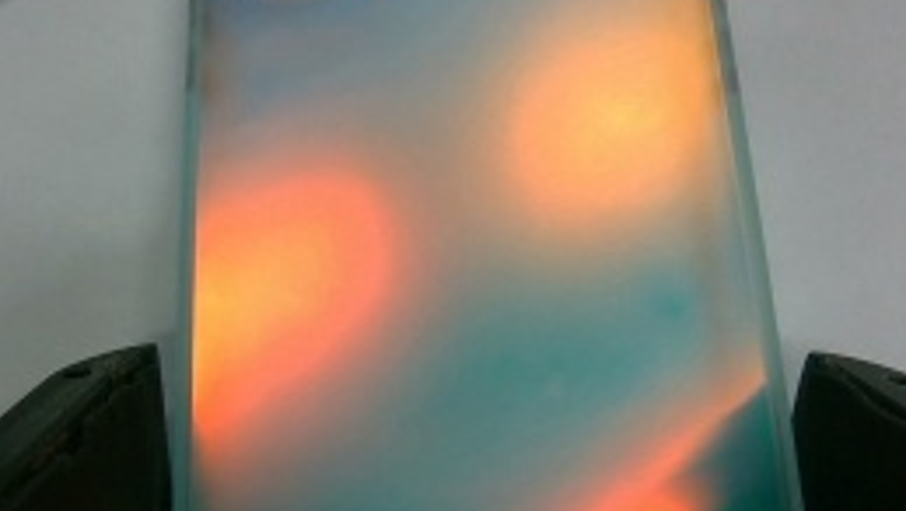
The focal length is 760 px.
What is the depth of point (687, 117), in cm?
9.2
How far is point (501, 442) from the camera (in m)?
0.082
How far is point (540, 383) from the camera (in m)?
0.083
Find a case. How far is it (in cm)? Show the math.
Location: (470, 299)
Edges: (190, 367), (778, 367)
Span in the image = 778 - 190 = 588 px
True span: about 6.6 cm
Distance = focal length * true span / span in the image = 760 * 6.6 / 588 = 8.5 cm
